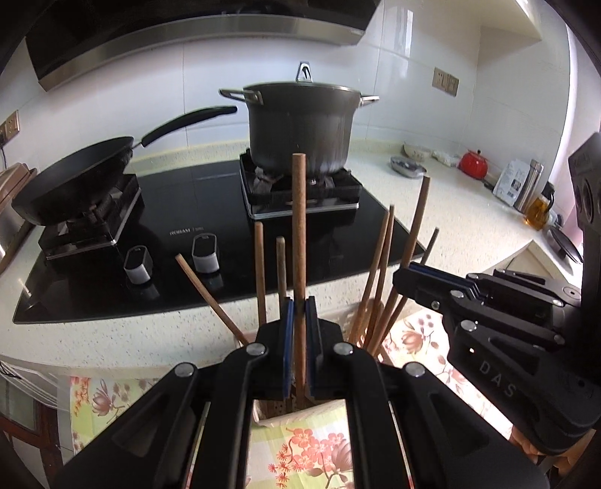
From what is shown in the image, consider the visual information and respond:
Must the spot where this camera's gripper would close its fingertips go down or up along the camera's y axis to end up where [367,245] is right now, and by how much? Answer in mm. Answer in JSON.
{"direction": "up", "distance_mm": 39}

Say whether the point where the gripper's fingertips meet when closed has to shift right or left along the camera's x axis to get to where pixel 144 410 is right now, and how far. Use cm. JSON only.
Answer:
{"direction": "left", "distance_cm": 4.6}

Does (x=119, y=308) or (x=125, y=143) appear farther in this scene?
(x=125, y=143)

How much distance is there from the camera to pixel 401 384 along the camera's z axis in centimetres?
6.3

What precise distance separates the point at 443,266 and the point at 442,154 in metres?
0.75

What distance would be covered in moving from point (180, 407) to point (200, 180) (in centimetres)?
52.4

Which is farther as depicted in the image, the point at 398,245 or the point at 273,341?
the point at 398,245

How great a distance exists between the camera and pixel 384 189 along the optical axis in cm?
53.8

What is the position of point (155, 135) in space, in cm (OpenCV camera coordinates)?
(-24.5, -19.1, 30.5)

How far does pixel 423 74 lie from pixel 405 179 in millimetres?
497

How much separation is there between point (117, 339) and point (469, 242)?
63.7 cm

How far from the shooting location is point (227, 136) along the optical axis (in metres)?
0.61

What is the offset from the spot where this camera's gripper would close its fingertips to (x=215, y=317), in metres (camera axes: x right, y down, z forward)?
(-0.097, 0.046, 0.118)

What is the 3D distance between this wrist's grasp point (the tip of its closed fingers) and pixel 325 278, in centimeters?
17.9

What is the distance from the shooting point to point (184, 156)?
0.58 metres

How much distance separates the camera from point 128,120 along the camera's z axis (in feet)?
1.47

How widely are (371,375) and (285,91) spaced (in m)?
0.34

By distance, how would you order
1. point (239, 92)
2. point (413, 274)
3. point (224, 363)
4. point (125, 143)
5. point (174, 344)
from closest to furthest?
point (224, 363)
point (413, 274)
point (174, 344)
point (239, 92)
point (125, 143)

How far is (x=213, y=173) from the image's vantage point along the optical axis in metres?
0.52

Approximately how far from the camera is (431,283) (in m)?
0.12

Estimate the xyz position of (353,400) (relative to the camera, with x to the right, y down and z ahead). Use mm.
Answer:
(16, 45, 56)

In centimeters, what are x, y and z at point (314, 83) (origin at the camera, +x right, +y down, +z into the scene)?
(2.2, -23.5, 27.1)

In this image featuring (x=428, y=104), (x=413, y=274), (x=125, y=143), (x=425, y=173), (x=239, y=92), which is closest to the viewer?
(x=413, y=274)

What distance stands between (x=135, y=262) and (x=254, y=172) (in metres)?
0.26

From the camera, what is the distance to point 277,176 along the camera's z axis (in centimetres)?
38.7

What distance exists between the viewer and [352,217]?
1.363ft

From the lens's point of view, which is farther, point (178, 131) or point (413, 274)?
point (178, 131)
